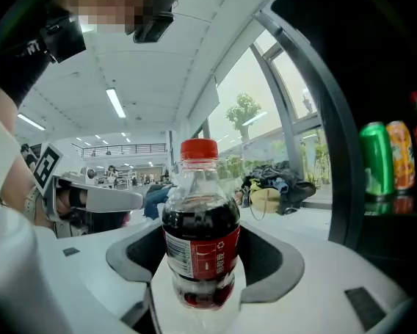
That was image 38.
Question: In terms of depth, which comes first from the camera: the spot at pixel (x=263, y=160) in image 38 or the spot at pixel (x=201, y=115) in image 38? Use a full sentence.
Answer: Of the spot at pixel (x=263, y=160) in image 38 and the spot at pixel (x=201, y=115) in image 38, the shallower in depth is the spot at pixel (x=263, y=160) in image 38.

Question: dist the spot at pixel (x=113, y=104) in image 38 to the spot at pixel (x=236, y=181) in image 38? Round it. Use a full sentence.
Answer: distance from the spot at pixel (x=113, y=104) in image 38 to the spot at pixel (x=236, y=181) in image 38 is roughly 10 ft

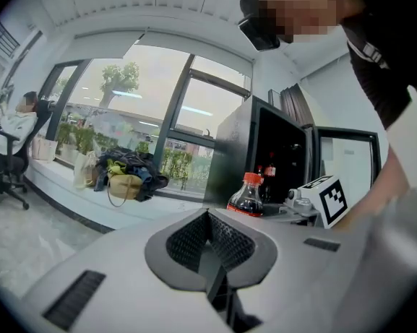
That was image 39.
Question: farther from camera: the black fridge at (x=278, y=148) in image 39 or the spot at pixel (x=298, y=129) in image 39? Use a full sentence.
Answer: Ranking the black fridge at (x=278, y=148) in image 39 and the spot at pixel (x=298, y=129) in image 39 by depth, the farther comes out as the black fridge at (x=278, y=148) in image 39.

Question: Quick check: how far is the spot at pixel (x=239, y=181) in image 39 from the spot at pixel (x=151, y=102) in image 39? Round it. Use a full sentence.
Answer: Taking depth into account, the spot at pixel (x=239, y=181) in image 39 and the spot at pixel (x=151, y=102) in image 39 are 4 ft apart.

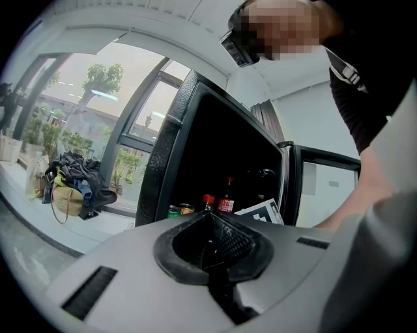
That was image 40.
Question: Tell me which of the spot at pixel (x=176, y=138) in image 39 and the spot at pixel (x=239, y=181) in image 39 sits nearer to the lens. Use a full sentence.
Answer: Comparing the spot at pixel (x=176, y=138) in image 39 and the spot at pixel (x=239, y=181) in image 39, the smaller distance from the camera belongs to the spot at pixel (x=239, y=181) in image 39.

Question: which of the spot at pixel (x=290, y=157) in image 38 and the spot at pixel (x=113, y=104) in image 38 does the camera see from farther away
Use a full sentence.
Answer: Comparing how far the spot at pixel (x=290, y=157) in image 38 and the spot at pixel (x=113, y=104) in image 38 are from the camera, the farther is the spot at pixel (x=113, y=104) in image 38.

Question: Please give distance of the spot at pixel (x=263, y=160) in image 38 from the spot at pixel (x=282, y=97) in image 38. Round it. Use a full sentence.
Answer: The estimated distance from the spot at pixel (x=282, y=97) in image 38 to the spot at pixel (x=263, y=160) in image 38 is 2 ft.

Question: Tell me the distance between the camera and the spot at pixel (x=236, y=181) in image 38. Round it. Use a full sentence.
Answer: The z-distance from the camera to the spot at pixel (x=236, y=181) in image 38 is 4 ft.

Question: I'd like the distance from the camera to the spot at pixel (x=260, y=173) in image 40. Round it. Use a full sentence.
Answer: Looking through the camera, the spot at pixel (x=260, y=173) in image 40 is about 1 ft away.

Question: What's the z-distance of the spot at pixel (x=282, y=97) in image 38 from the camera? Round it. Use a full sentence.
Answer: The z-distance from the camera to the spot at pixel (x=282, y=97) in image 38 is 3 ft.

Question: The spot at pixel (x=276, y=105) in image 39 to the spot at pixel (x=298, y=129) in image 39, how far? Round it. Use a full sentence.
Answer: In the real scene, the spot at pixel (x=276, y=105) in image 39 and the spot at pixel (x=298, y=129) in image 39 are separated by 3 ft, point to point.

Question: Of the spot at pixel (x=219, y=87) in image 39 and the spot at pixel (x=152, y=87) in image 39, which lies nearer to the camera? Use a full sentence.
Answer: Of the spot at pixel (x=219, y=87) in image 39 and the spot at pixel (x=152, y=87) in image 39, nearest the camera position is the spot at pixel (x=152, y=87) in image 39.

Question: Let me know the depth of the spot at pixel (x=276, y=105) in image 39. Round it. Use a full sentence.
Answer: The camera's distance to the spot at pixel (x=276, y=105) in image 39 comes out to 3 ft.

